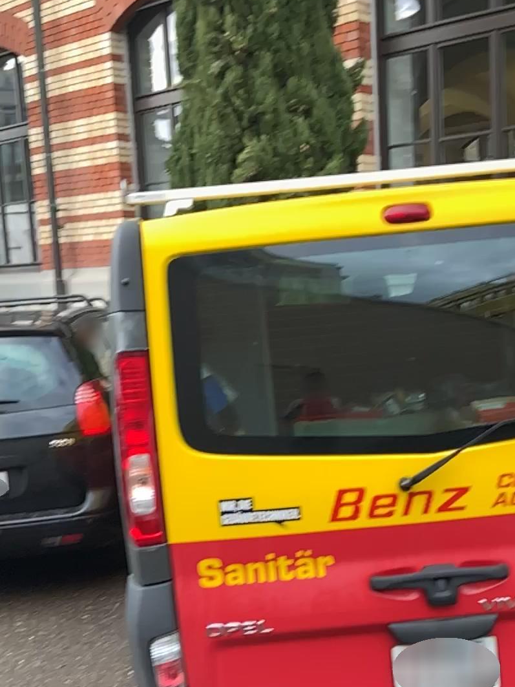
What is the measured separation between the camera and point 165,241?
2.90 meters

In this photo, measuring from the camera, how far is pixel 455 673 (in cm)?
285

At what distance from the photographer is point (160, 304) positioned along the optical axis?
2.93 metres

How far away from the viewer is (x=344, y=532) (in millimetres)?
2870

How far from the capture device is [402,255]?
9.48ft

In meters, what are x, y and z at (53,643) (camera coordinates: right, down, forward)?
(-0.95, 1.40, 4.79)

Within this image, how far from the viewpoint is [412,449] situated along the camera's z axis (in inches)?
113

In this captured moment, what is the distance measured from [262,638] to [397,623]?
1.28ft

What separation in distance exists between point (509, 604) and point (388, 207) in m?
1.17

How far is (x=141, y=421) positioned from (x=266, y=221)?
0.67m

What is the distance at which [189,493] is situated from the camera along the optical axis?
2.90 meters

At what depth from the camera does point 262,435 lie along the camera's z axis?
2.88 metres

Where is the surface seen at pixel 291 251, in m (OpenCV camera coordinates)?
(0.10, -0.26, 2.96)

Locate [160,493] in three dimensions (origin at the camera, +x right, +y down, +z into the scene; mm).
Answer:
(-274, 422, 2899)

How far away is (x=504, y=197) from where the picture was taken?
2.87m
